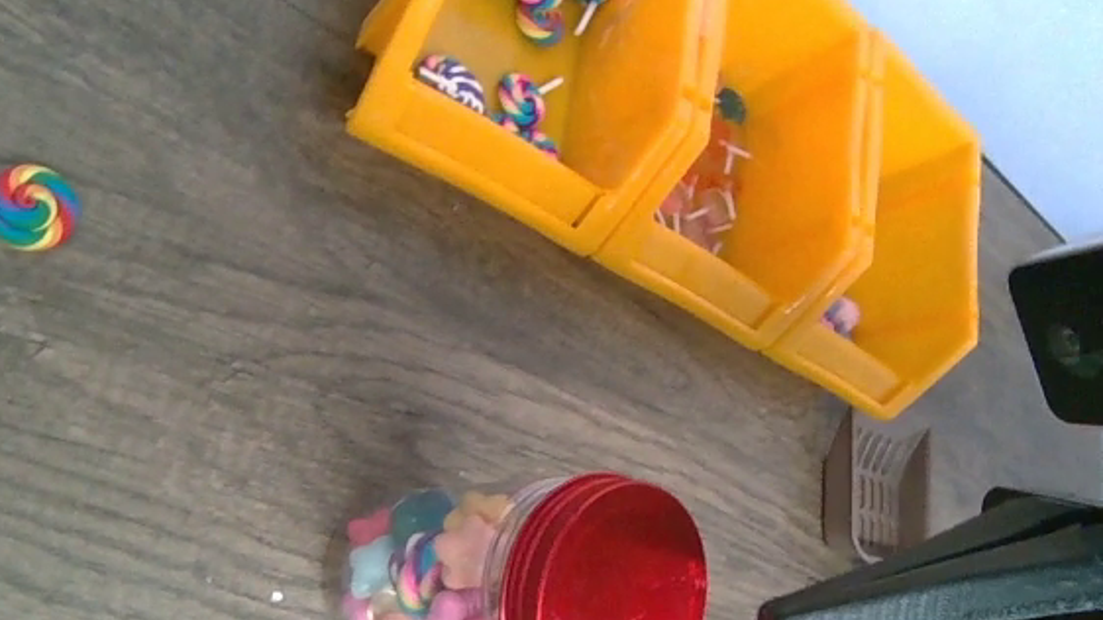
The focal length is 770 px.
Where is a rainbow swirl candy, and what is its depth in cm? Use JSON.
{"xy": [32, 205], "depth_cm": 24.1}
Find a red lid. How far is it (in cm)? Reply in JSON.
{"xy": [603, 597], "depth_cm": 19.8}
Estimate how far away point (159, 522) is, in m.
0.258
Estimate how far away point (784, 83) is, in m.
0.436
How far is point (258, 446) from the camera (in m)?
0.280
